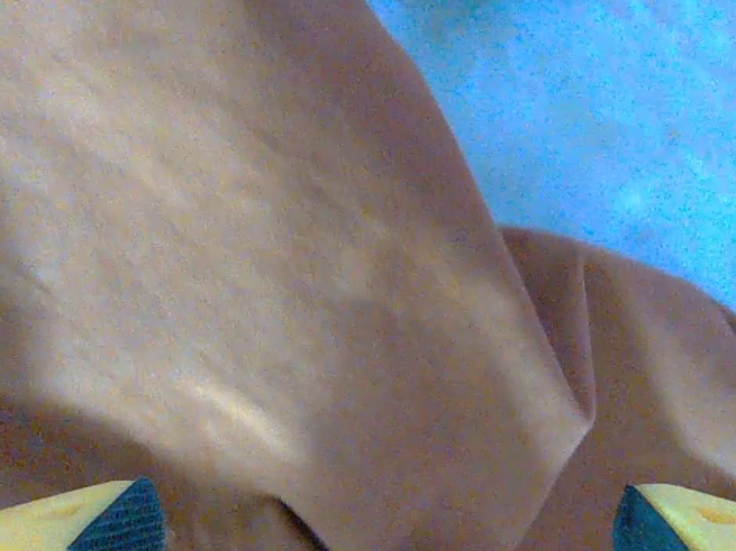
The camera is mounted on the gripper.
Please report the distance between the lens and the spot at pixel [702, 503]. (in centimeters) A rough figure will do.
8 cm
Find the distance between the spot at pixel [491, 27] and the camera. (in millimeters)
215 mm
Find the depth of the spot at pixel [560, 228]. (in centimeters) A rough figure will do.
23 cm
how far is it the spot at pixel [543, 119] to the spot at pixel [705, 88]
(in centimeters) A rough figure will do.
10 cm
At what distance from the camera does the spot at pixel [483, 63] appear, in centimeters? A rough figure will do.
21 cm
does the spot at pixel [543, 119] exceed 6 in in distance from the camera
Yep
